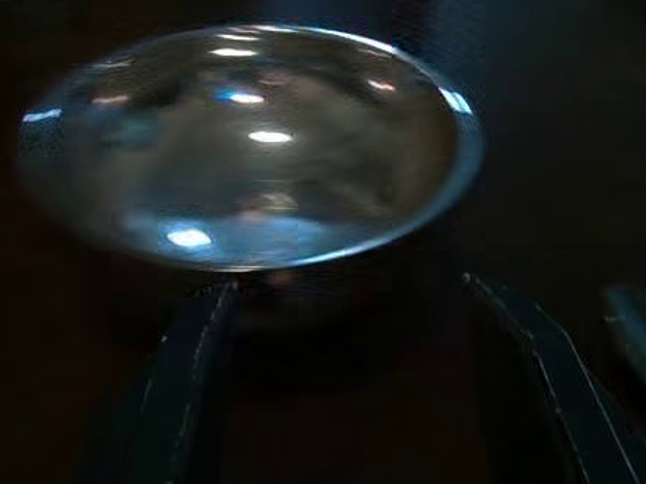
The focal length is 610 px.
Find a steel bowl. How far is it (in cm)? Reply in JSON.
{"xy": [247, 146], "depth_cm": 26.4}
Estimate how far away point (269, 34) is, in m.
0.271
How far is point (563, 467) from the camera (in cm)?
6.8
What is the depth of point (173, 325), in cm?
9.0
